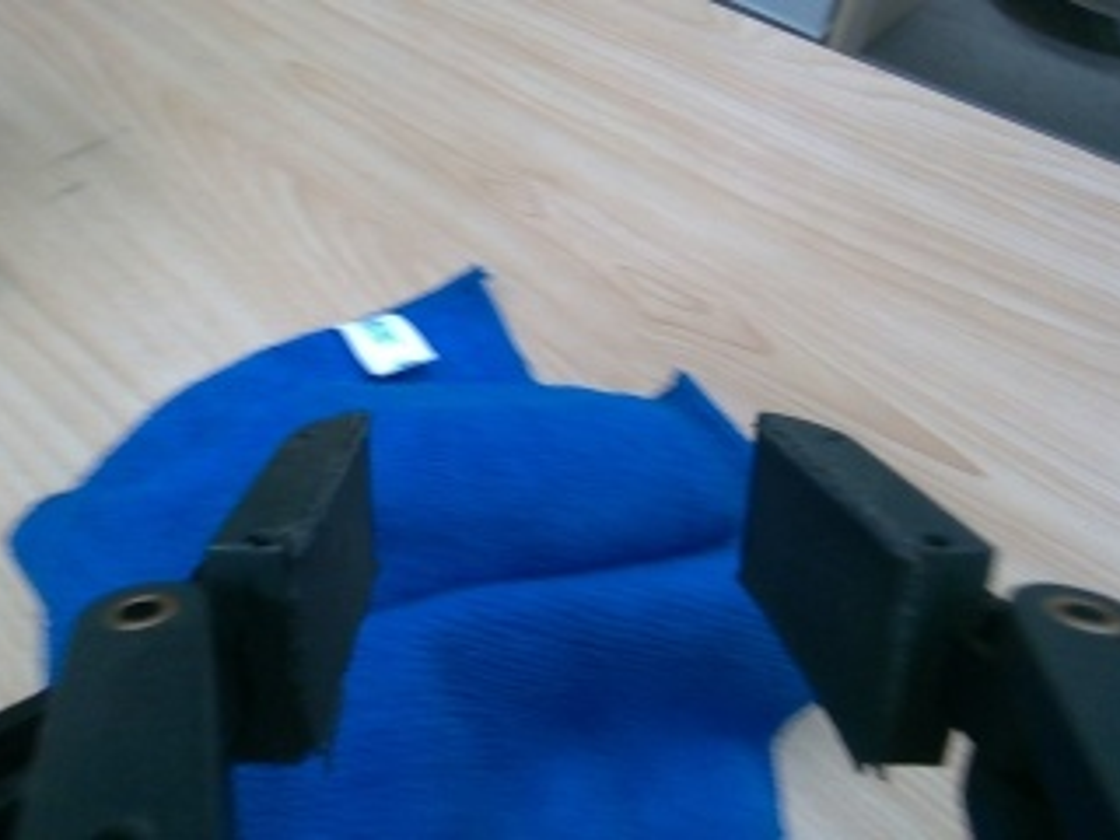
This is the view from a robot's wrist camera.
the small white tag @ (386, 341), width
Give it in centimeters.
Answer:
~2.1 centimeters
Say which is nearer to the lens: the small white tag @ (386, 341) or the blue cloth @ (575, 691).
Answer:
the blue cloth
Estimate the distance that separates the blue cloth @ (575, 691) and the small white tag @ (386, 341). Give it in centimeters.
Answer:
~11.9 centimeters
